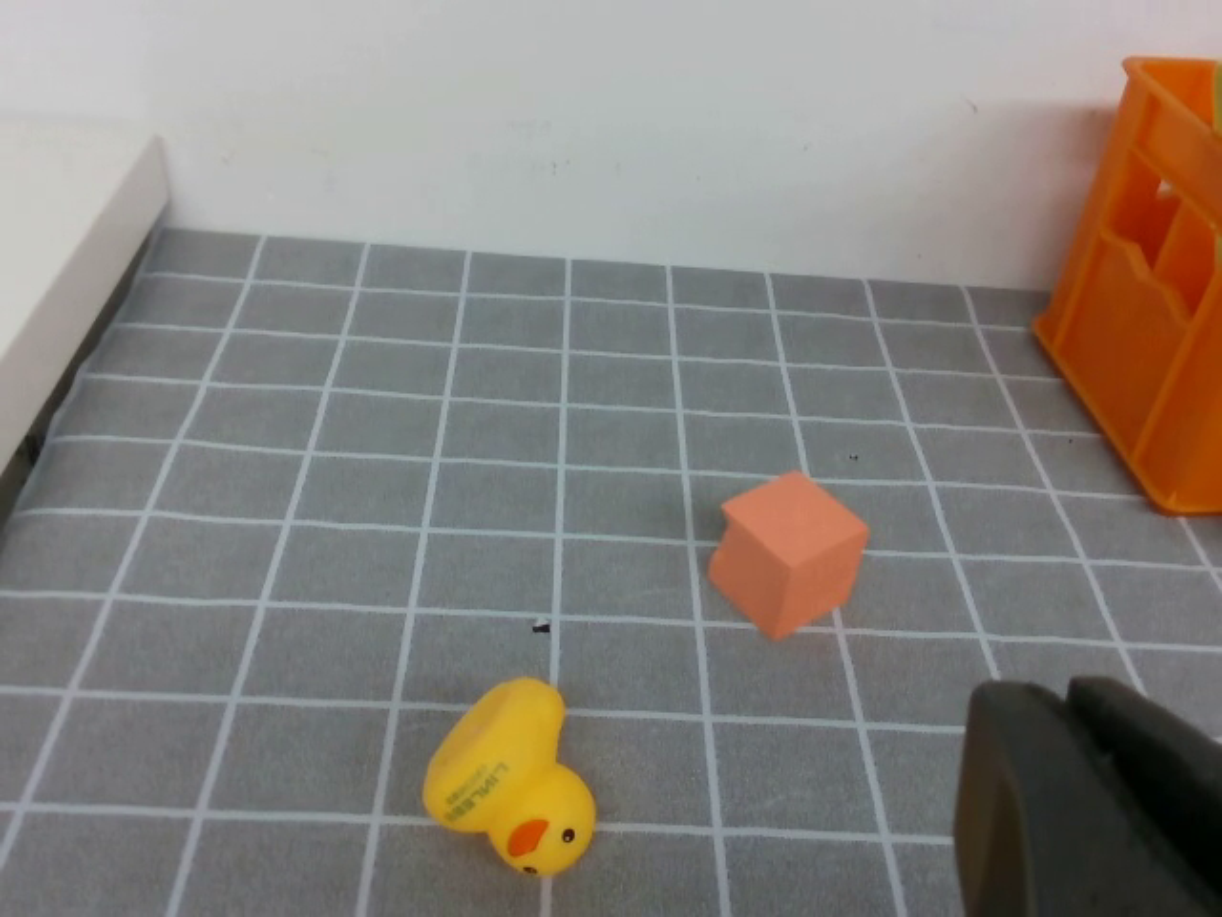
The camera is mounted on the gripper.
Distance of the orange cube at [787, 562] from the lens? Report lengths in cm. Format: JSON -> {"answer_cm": 37.4}
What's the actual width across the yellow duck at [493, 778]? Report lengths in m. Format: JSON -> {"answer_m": 0.047}
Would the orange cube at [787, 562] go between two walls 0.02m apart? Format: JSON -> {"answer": false}
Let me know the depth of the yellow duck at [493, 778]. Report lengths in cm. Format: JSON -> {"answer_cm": 30.2}
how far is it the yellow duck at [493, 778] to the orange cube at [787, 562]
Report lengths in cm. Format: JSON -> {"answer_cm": 12.4}
